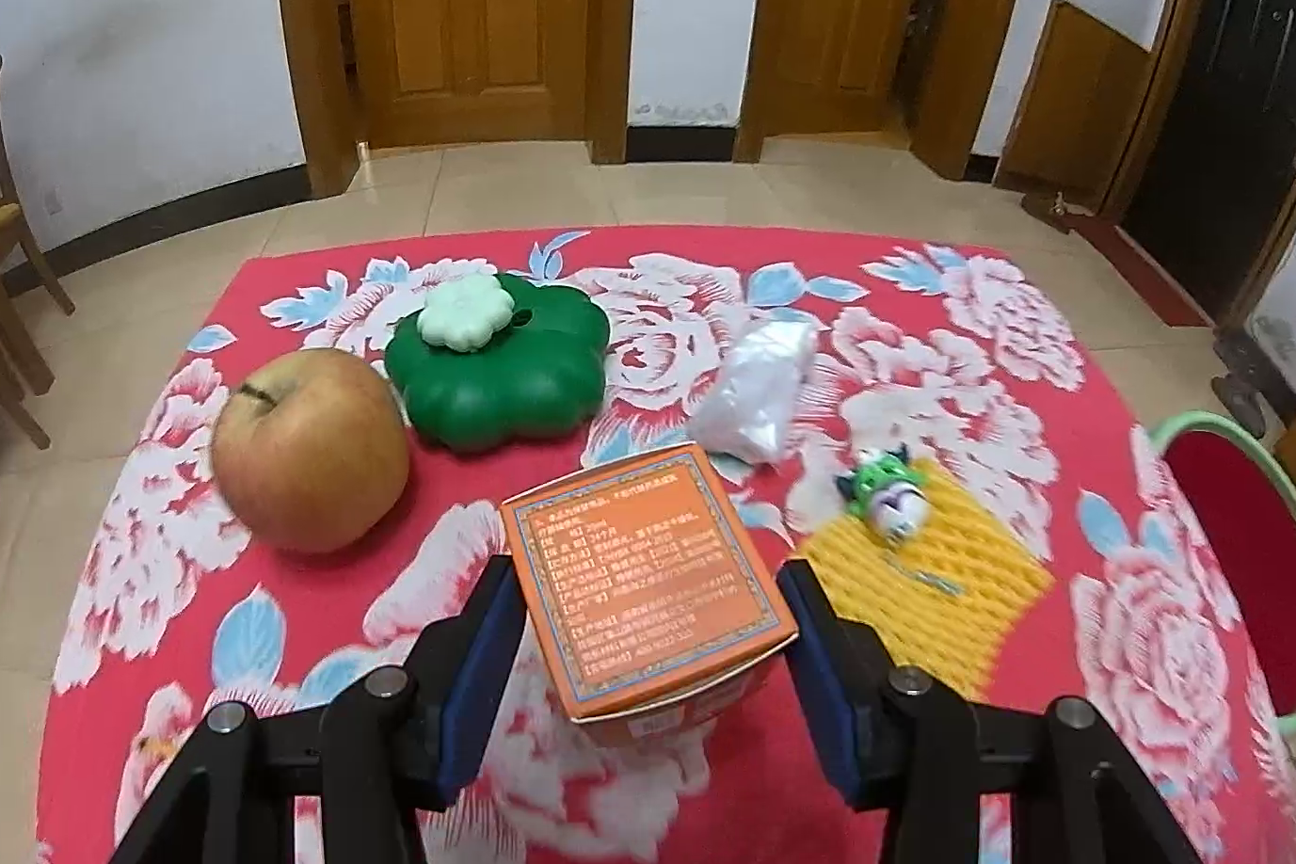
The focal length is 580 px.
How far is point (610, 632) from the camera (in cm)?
9.6
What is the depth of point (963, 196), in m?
1.84
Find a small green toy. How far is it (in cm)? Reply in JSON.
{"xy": [535, 382], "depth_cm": 21.4}
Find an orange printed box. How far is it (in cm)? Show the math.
Location: (655, 607)
Endpoints: (537, 634), (756, 553)
Span in the image = √((756 − 537)² + (634 − 553)²) = 233 px
True span ≈ 4.3 cm
Distance = focal length × true span / span in the image = 580 × 4.3 / 233 = 10.7 cm
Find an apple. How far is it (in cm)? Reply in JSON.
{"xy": [311, 458], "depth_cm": 14.7}
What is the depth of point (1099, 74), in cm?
152.6
